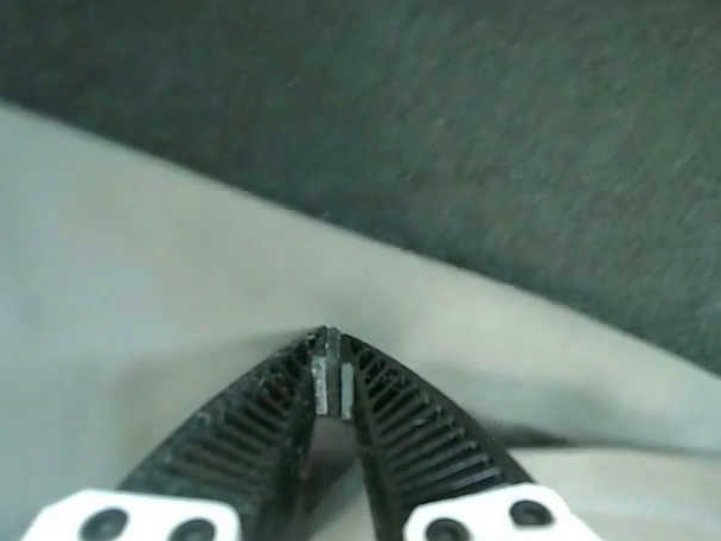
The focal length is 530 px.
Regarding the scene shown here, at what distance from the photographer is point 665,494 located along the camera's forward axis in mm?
132

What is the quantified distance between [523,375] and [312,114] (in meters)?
0.08

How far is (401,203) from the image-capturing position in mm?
134

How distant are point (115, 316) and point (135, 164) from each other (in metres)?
0.04

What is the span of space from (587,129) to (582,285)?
0.129ft

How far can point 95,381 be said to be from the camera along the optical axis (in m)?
0.14

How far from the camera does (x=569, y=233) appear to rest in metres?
0.14

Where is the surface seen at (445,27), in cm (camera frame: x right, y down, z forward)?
(2.0, -5.8, 12.8)

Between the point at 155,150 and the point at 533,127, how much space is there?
9.3 centimetres

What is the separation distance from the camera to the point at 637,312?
0.14 m

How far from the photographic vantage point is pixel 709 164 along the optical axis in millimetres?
133

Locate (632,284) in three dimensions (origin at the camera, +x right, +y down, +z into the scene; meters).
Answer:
(0.071, 0.004, 0.139)

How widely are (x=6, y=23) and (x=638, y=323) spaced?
174mm

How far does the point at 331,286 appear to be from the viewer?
5.19 inches

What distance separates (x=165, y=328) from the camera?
13.5 cm

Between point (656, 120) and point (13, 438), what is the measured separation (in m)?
0.18

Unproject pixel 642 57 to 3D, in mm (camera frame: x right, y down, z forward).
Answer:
(68, -52, 128)

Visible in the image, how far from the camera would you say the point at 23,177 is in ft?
0.43
